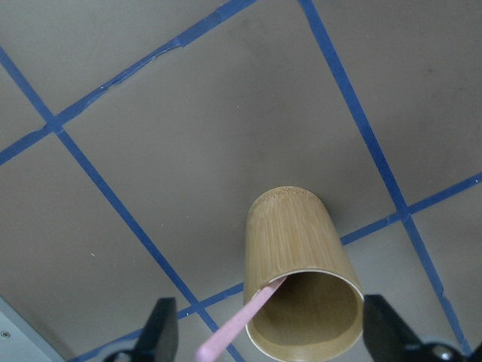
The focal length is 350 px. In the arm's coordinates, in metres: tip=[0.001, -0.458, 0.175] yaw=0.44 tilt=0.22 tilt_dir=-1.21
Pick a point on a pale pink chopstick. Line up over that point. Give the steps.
Pale pink chopstick: pixel (213, 347)
Where the gripper would land: (258, 181)
Gap right in the picture: about -0.022 m
Gap up in the picture: about 0.004 m
Picture right, in the arm's axes = (cos(yaw), sin(yaw)) = (cos(0.44), sin(0.44)) = (0.905, 0.426)
Picture up, in the arm's axes = (-sin(yaw), cos(yaw)) = (-0.426, 0.905)
Move = gap right * picture right + gap up * picture up = -0.022 * (0.905, 0.426) + 0.004 * (-0.426, 0.905) = (-0.022, -0.006) m
Goal = tip + move = (0.001, -0.458) + (-0.022, -0.006) = (-0.021, -0.464) m
Length of the move = sqrt((-0.022)^2 + (-0.006)^2) = 0.023 m
Already lined up (within 0.02 m)? 0.023 >= 0.02, so no
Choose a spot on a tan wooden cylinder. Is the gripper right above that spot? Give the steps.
Tan wooden cylinder: pixel (310, 320)
Where the gripper would land: (258, 181)
Gap right in the picture: about 0.037 m
Gap up in the picture: about -0.083 m
Picture right, in the arm's axes = (cos(yaw), sin(yaw)) = (cos(0.44), sin(0.44)) = (0.905, 0.426)
Picture up, in the arm's axes = (-sin(yaw), cos(yaw)) = (-0.426, 0.905)
Move = gap right * picture right + gap up * picture up = 0.037 * (0.905, 0.426) + (-0.083) * (-0.426, 0.905) = (0.069, -0.059) m
Goal = tip + move = (0.001, -0.458) + (0.069, -0.059) = (0.070, -0.517) m
Length of the move = sqrt(0.069^2 + (-0.059)^2) = 0.091 m
Lined up (within 0.02 m)? 0.091 >= 0.02, so no
